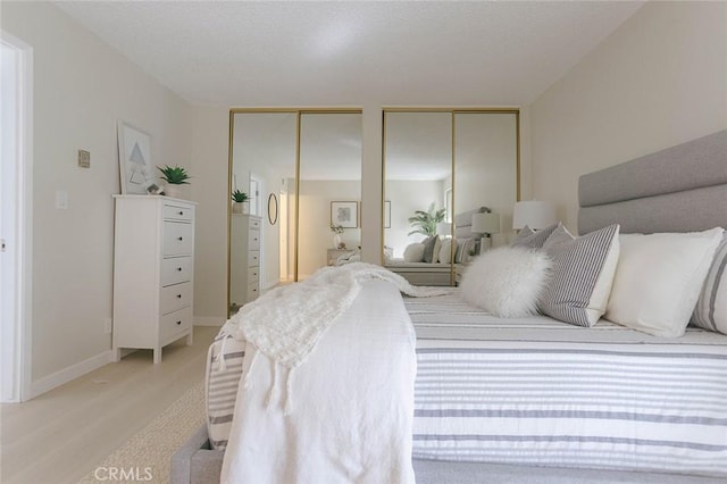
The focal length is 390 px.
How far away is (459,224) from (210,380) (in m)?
3.69

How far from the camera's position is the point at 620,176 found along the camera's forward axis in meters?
2.37

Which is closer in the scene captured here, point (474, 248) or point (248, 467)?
point (248, 467)

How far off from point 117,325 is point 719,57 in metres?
4.08

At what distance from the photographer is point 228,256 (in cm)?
451

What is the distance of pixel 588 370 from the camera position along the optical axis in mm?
1136

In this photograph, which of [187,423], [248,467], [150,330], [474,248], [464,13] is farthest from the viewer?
[474,248]

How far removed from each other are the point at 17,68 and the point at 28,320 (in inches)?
58.6

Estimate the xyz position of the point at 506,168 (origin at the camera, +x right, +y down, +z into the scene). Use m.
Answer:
(1.60, -0.82, 4.42)

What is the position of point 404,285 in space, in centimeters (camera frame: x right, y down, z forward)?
(24, 25, 226)

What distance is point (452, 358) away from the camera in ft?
3.83

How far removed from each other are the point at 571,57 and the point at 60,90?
12.3 feet

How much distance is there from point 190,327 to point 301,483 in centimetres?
294

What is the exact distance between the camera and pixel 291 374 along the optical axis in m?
1.06

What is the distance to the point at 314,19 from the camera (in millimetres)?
2668

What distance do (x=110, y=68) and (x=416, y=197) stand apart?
3076 mm

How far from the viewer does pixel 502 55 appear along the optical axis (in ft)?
10.3

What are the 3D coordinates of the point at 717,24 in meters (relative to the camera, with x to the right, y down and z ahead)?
(1.69, -1.04, 1.89)

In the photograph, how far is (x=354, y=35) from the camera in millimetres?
2863

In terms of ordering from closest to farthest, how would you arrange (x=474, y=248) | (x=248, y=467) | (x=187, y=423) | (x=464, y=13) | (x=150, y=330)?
(x=248, y=467) < (x=187, y=423) < (x=464, y=13) < (x=150, y=330) < (x=474, y=248)

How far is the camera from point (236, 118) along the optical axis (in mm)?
4516

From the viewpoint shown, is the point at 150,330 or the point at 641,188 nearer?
the point at 641,188
